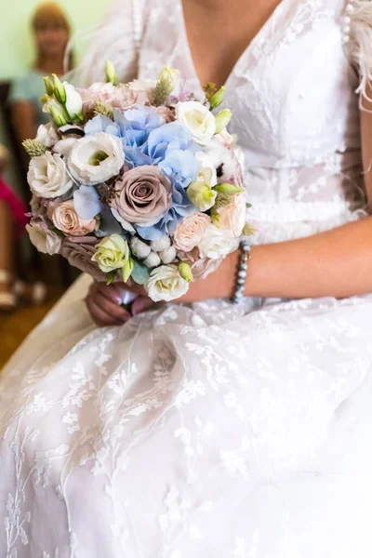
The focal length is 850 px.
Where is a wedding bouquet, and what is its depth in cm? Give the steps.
Position in the image: (136, 181)
Edges: (43, 101), (223, 256)
Apparent size = √((223 − 43)² + (256 − 101)²) = 238 px
True size ≈ 23.1 cm
Depth = focal length × true size ÷ apparent size = 850 × 23.1 ÷ 238 = 82.5 cm
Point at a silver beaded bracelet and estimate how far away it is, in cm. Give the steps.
Position in the image: (242, 271)
Edges: (237, 303), (246, 240)
Apparent size = √((246 − 237)² + (303 − 240)²) = 64 px
True size ≈ 7.1 cm
Depth = focal length × true size ÷ apparent size = 850 × 7.1 ÷ 64 = 94.3 cm
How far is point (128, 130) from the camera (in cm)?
81.8
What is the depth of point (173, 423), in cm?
78.9
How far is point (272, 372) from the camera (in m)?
0.84
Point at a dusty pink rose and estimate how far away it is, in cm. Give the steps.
Position in the image: (142, 195)
Edges: (126, 219), (159, 170)
Apparent size = √((159 − 126)² + (219 − 170)²) = 59 px
True size ≈ 5.5 cm
Depth = focal length × true size ÷ apparent size = 850 × 5.5 ÷ 59 = 79.2 cm
